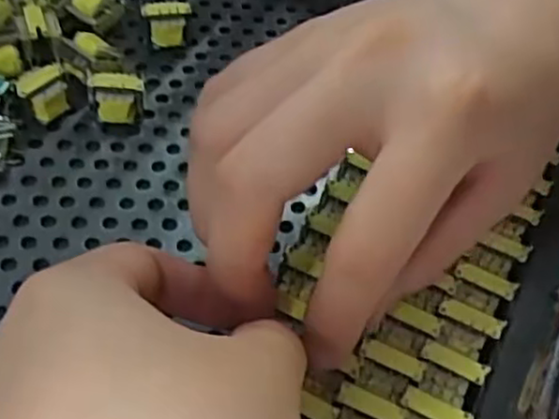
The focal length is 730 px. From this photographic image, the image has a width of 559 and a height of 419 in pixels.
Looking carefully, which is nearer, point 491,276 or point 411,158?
point 411,158

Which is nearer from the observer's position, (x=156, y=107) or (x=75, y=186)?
(x=75, y=186)

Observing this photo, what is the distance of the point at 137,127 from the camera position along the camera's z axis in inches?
10.86

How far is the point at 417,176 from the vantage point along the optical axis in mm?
172

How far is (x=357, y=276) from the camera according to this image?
6.95 inches

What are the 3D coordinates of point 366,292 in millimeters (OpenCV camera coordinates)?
(22, 21, 180)

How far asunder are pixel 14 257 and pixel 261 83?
105mm

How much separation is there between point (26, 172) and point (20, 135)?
18mm

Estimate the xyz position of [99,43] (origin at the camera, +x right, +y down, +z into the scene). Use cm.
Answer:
(-6.8, -6.3, 27.9)

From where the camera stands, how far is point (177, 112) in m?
0.28

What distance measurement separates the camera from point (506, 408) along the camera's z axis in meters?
0.22

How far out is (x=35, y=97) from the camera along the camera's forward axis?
0.858 ft

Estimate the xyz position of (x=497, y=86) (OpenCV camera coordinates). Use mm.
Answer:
(52, -29, 173)

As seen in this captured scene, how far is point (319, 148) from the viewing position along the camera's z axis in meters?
0.17

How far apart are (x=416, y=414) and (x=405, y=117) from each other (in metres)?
0.09

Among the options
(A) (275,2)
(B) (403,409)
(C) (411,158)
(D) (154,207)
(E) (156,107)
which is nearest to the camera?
(C) (411,158)

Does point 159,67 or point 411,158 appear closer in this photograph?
point 411,158

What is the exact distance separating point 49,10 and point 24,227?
9.4cm

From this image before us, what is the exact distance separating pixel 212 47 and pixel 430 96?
0.16m

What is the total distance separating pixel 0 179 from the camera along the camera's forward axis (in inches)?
10.01

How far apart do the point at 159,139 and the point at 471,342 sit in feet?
0.44

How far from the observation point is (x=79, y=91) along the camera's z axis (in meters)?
0.28

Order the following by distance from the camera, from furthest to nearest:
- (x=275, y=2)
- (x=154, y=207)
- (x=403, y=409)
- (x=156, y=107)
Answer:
(x=275, y=2), (x=156, y=107), (x=154, y=207), (x=403, y=409)
